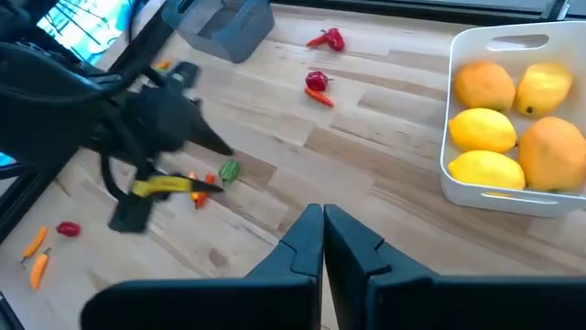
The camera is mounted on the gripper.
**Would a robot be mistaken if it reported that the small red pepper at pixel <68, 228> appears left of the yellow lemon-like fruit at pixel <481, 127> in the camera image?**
no

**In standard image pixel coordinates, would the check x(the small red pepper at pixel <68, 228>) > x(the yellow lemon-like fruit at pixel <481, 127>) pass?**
no

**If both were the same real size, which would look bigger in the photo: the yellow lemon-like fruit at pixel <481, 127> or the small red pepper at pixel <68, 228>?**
the yellow lemon-like fruit

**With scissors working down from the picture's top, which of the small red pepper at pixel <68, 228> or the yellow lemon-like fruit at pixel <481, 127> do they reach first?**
the yellow lemon-like fruit

